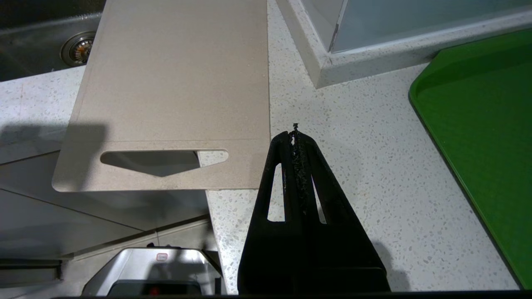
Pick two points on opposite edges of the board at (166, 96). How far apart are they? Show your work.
Physical span ≈ 25.1 cm
Edge pixels: (77, 96), (268, 96)
Span in the image = 268 − 77 = 191 px
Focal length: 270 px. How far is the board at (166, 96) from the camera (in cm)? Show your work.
Distance = focal length × physical span ÷ span in the image = 270 × 25.1 ÷ 191 = 35.5 cm
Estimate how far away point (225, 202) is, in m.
0.301
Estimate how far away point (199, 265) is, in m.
0.866
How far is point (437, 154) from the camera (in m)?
0.328
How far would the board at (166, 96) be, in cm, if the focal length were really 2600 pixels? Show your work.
Distance = focal length × physical span ÷ span in the image = 2600 × 25.1 ÷ 191 = 341.7 cm
